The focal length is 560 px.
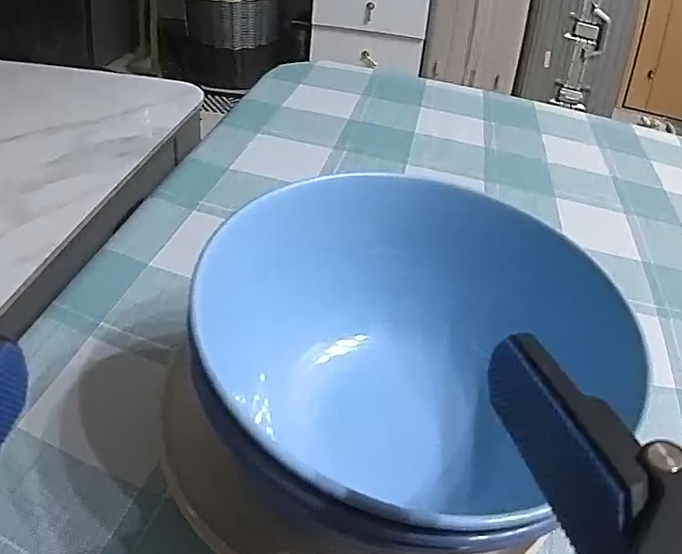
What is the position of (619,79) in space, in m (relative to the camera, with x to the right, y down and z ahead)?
(0.878, -0.556, 1.475)

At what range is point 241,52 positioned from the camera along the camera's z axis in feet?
5.264

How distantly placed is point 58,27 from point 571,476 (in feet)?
6.488

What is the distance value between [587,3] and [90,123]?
1373 millimetres

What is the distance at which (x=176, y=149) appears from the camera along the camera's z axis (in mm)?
726

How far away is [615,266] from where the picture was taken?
1.396 feet

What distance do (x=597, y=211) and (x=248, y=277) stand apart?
399mm

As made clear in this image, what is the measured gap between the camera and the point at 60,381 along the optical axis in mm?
277

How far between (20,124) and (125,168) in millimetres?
213

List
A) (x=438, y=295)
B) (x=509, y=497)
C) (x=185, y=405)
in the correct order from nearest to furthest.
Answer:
1. (x=509, y=497)
2. (x=185, y=405)
3. (x=438, y=295)

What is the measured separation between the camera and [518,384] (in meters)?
0.108

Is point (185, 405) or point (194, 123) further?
point (194, 123)

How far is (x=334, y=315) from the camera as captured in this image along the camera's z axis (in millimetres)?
249

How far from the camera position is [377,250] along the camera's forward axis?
0.829ft

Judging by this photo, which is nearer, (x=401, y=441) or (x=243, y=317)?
(x=243, y=317)

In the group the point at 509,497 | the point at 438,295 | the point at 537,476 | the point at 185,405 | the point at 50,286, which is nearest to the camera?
the point at 537,476

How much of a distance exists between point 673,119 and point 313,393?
2.387 meters

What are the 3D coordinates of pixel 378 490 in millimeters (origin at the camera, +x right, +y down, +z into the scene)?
(17, 87, 215)

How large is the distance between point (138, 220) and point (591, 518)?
379 mm

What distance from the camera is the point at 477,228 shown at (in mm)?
249

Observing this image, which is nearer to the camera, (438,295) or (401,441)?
(401,441)

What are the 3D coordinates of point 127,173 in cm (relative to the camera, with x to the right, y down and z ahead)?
(-24.6, -11.7, 59.9)

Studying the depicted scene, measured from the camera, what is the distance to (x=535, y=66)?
4.916 ft
